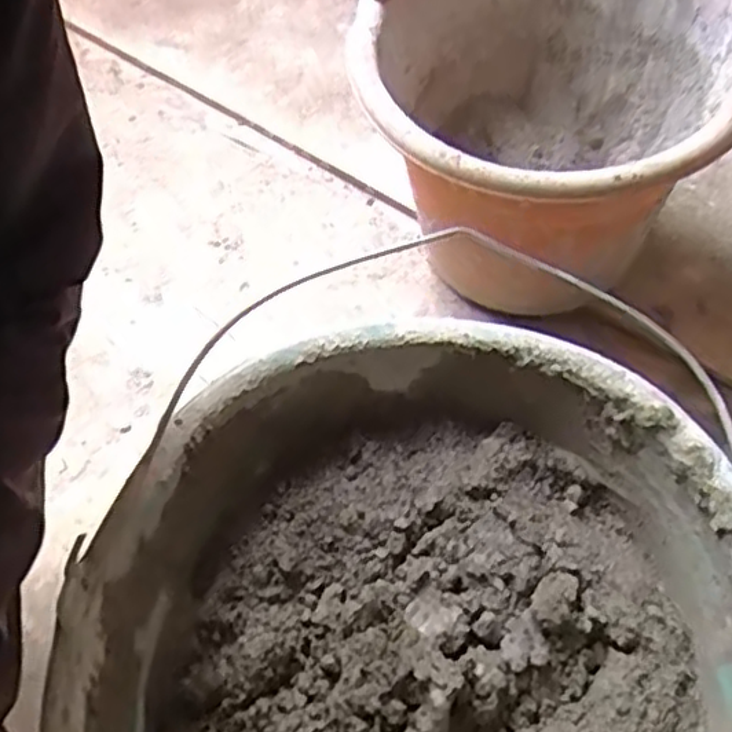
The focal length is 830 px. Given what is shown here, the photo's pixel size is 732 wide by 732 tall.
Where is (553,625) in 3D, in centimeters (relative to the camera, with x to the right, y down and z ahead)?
(7.5, 10.4, 33.2)

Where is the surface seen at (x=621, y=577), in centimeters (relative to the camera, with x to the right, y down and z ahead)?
(10.8, 8.9, 35.0)

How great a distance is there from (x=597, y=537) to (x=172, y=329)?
0.349 meters

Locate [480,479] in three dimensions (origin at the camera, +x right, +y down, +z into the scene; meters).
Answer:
(0.052, 0.051, 0.373)

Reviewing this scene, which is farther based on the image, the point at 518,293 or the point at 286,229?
the point at 286,229

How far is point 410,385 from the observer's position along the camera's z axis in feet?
1.275

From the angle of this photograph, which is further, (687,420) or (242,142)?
(242,142)

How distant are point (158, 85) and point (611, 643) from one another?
643mm

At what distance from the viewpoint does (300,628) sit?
348 millimetres

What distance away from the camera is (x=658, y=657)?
0.331m

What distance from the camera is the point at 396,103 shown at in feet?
1.520

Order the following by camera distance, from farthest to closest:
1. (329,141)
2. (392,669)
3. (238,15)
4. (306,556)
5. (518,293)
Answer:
1. (238,15)
2. (329,141)
3. (518,293)
4. (306,556)
5. (392,669)

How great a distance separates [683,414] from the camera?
13.37 inches

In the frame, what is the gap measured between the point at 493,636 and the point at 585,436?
98 millimetres

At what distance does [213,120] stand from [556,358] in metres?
0.486

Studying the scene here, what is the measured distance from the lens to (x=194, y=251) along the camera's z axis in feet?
2.139

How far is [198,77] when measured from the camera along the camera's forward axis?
775 millimetres

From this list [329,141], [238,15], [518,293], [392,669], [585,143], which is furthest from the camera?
[238,15]

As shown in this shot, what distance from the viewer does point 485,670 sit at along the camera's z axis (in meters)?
0.320

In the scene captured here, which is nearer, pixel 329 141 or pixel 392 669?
pixel 392 669

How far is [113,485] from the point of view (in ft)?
1.738

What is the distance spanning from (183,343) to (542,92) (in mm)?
319

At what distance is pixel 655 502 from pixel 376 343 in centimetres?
14.1
